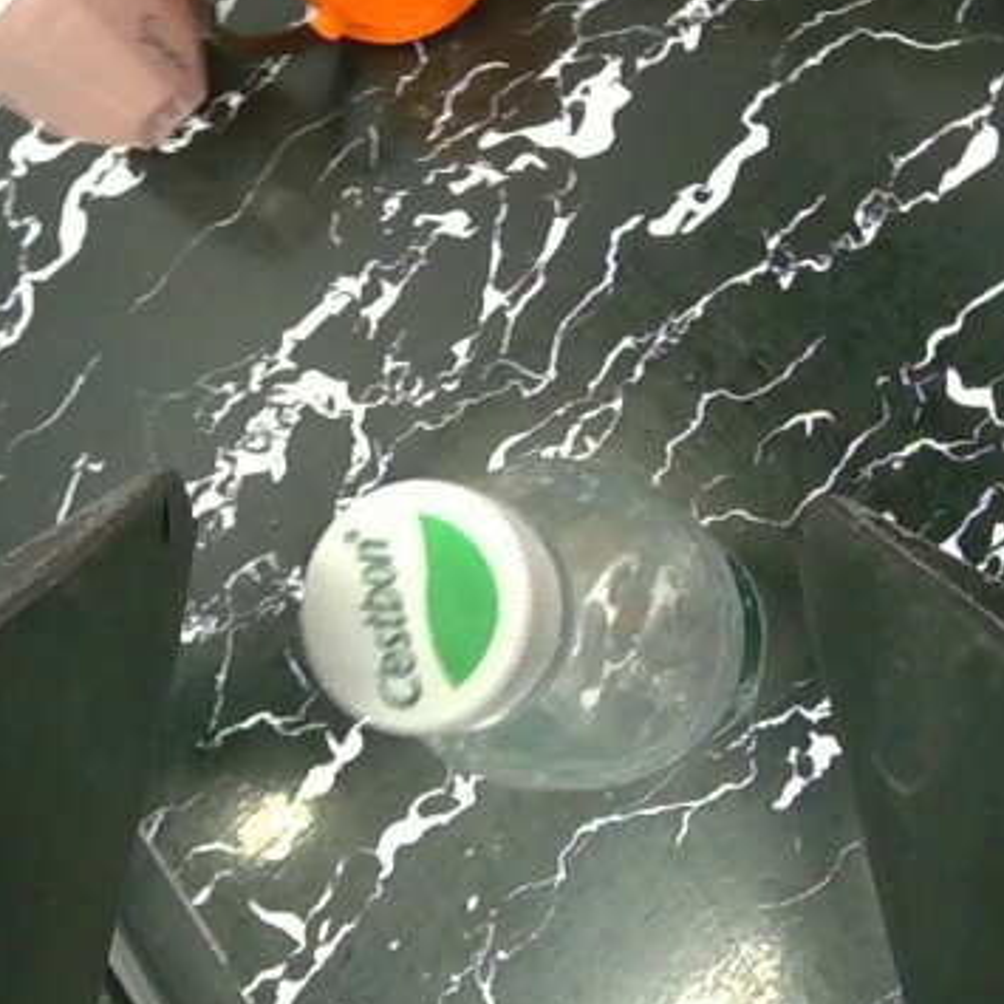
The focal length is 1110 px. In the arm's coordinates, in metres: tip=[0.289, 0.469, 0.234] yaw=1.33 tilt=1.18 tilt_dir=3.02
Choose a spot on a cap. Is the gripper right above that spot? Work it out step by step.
Cap: at (434, 589)
Spot straight below the gripper: (484, 518)
Offset right in the image ≈ -0.003 m
Offset up in the image ≈ -0.011 m
Image right, in the arm's axes = (cos(yaw), sin(yaw)) = (cos(1.33), sin(1.33)) = (0.238, 0.971)
Image up, in the arm's axes = (-sin(yaw), cos(yaw)) = (-0.971, 0.238)
Move = offset right × image right + offset up × image up = -0.003 × (0.238, 0.971) + (-0.011) × (-0.971, 0.238) = (0.010, -0.006) m
Goal = tip + move = (0.289, 0.469) + (0.010, -0.006) = (0.299, 0.463) m
Distance to move = √(0.010² + (-0.006)²) = 0.012 m
Lined up (within 0.02 m)? 0.012 < 0.02, so yes
